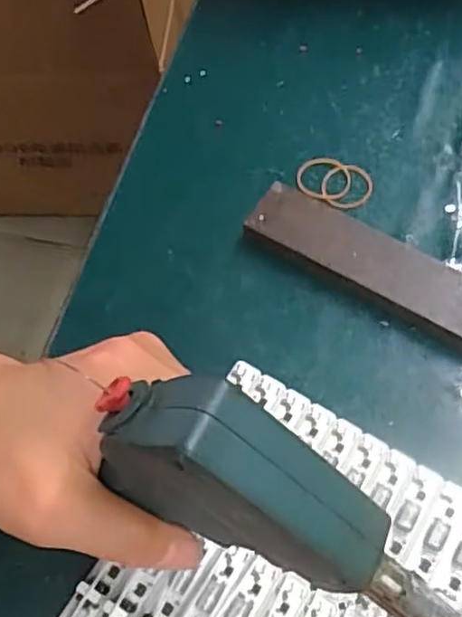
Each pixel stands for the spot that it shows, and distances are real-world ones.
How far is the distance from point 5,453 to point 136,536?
0.052 m

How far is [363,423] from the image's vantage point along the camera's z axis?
32.7 centimetres

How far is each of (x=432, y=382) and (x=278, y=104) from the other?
21.3cm

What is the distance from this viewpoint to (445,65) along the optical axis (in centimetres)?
43.1

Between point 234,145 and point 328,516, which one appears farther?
point 234,145

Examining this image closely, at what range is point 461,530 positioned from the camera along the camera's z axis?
0.293 meters

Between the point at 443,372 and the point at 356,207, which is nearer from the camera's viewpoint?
the point at 443,372

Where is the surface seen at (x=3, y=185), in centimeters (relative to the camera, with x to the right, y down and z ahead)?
(-39.9, -21.9, 124.2)

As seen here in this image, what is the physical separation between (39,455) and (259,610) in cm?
13.1

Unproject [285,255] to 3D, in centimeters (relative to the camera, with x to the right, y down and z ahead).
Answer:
(3.2, -2.9, 36.7)

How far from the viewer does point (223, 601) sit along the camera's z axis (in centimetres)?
29.4

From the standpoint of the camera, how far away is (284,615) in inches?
11.40

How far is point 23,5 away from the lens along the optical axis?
0.824m

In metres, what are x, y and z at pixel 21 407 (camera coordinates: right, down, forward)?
(-0.072, 0.035, 0.242)

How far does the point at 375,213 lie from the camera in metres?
0.380

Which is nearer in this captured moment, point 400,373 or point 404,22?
point 400,373

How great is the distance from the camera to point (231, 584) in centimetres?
29.7

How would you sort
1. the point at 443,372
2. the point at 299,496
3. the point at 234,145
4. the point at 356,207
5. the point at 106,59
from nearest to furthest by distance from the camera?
the point at 299,496 < the point at 443,372 < the point at 356,207 < the point at 234,145 < the point at 106,59

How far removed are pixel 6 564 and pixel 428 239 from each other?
0.273 m

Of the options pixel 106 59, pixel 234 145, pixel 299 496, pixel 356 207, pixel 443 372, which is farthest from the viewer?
pixel 106 59

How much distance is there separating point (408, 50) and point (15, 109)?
0.748 meters

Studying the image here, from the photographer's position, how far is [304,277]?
1.198 ft

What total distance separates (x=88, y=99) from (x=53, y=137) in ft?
0.501
